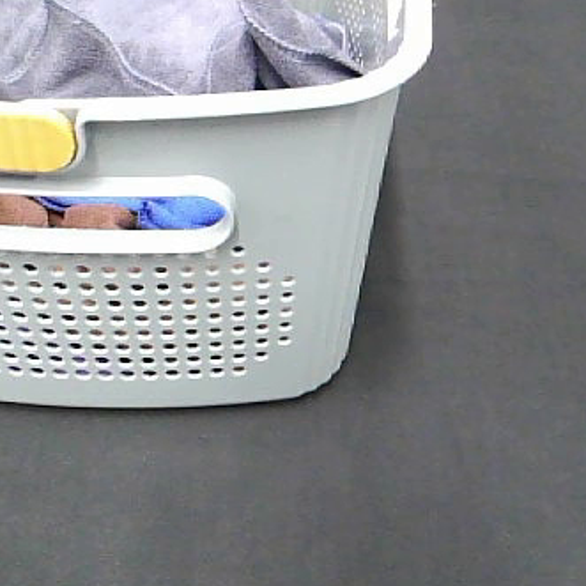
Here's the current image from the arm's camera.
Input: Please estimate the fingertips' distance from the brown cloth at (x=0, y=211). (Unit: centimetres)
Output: I'd put it at 35.1 cm.
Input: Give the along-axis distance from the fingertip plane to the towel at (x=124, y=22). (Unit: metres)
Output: Around 0.429 m to go.
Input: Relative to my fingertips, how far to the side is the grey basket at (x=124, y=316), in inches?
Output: About 2.4 in to the left, I think.
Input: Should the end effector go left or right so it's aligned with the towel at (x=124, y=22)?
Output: Left, judging by the image.
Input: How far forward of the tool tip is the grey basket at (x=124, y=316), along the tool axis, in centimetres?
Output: 24.2 cm along the approach axis.
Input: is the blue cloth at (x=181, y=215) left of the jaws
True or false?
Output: True.
